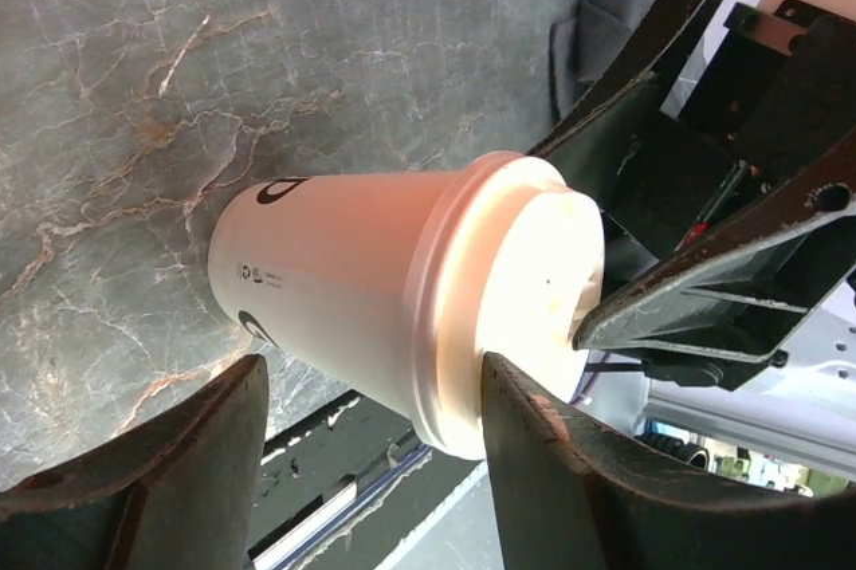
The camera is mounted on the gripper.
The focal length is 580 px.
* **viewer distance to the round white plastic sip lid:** 14.3 cm
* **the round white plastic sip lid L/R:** Right
